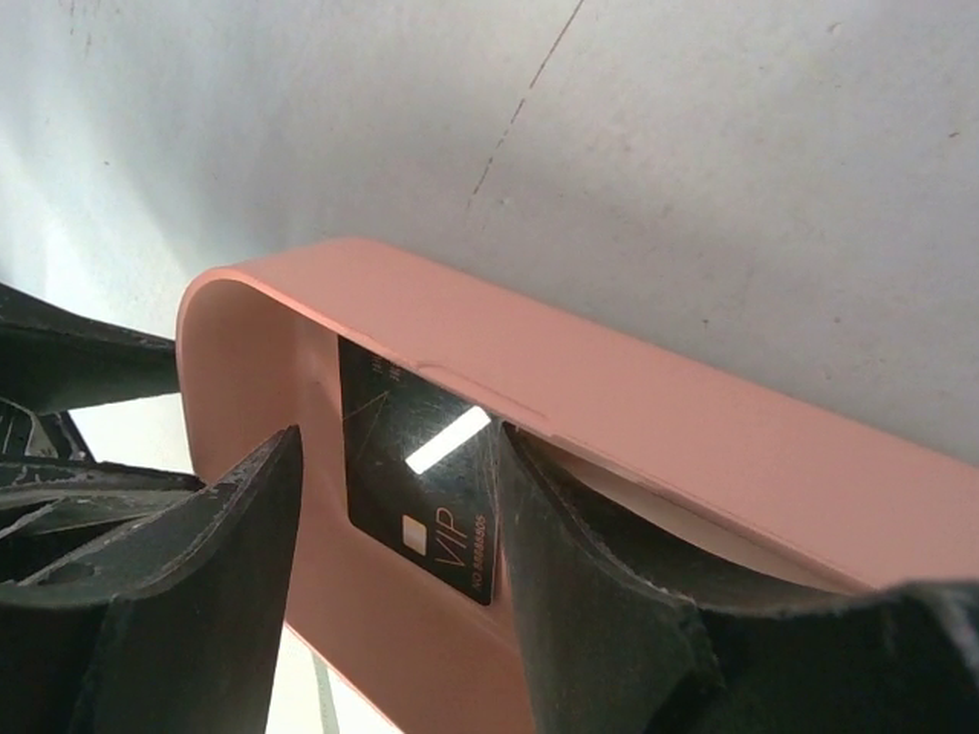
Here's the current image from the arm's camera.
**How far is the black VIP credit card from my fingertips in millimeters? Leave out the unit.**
19

